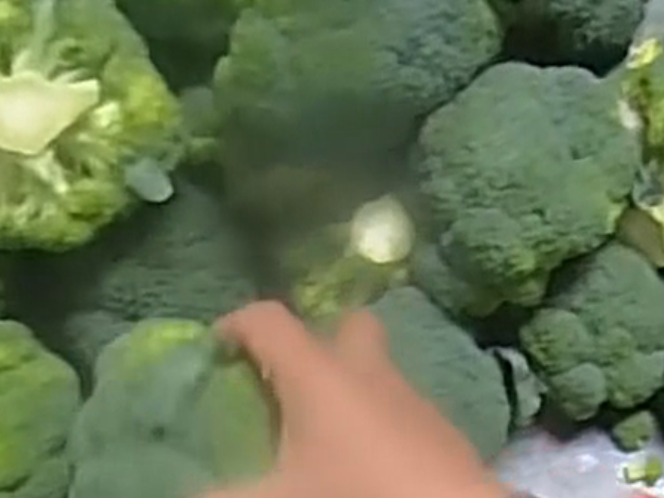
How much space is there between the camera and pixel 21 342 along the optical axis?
60.2 cm

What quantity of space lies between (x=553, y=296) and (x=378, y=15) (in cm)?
17.9

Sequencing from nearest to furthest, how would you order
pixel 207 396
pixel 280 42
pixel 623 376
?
1. pixel 207 396
2. pixel 280 42
3. pixel 623 376

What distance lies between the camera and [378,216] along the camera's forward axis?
0.619m

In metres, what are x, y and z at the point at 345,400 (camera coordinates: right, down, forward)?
(0.005, 0.056, 0.421)

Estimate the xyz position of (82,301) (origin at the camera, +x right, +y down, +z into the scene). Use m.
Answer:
(-0.129, 0.028, 0.625)

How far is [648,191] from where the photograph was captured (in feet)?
1.903

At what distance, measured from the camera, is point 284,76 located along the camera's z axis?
1.798 feet

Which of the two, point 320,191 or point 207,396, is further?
point 320,191

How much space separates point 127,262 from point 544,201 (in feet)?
0.725

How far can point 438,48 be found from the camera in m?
0.554

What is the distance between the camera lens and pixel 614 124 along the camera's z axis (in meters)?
0.566

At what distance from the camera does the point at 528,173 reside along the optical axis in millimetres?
558

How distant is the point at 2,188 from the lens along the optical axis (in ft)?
1.924

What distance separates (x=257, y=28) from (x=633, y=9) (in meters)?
0.222

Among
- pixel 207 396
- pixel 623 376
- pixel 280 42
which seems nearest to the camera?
pixel 207 396

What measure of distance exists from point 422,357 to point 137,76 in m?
0.207

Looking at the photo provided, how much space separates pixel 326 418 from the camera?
1.368 feet

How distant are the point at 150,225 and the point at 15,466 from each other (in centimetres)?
13.7

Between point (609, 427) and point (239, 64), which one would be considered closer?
point (239, 64)

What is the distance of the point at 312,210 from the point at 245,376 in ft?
0.653

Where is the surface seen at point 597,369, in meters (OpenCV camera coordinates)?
(0.144, 0.065, 0.601)

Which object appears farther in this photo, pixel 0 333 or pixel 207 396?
pixel 0 333
